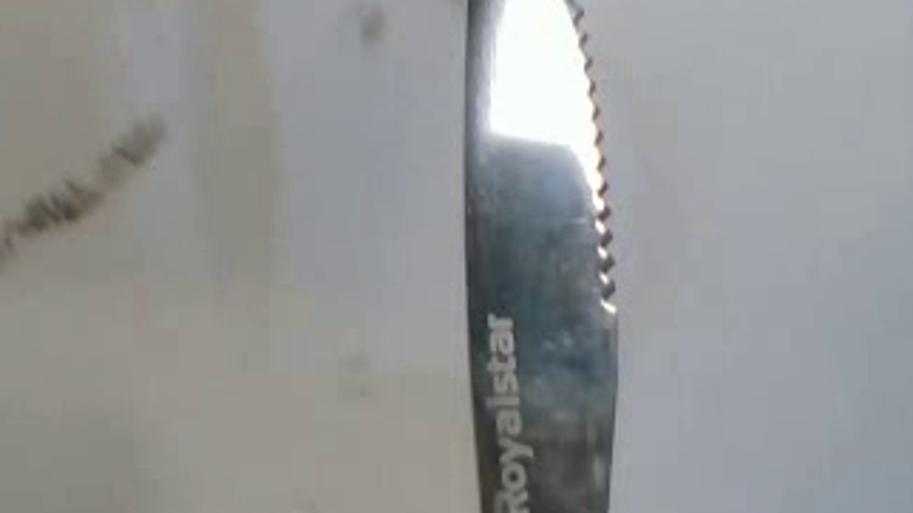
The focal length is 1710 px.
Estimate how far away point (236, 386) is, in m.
0.330
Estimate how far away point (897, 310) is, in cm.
35.7
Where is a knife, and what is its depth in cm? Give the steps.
Pixel: (537, 208)
Edge pixels: (465, 243), (607, 238)
Span in the image = sqrt((607 - 465)**2 + (243 - 238)**2) = 142 px
Physical span ~ 1.5 cm
Distance = focal length * physical span / span in the image = 1710 * 1.5 / 142 = 18.1 cm
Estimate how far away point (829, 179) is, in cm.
36.6
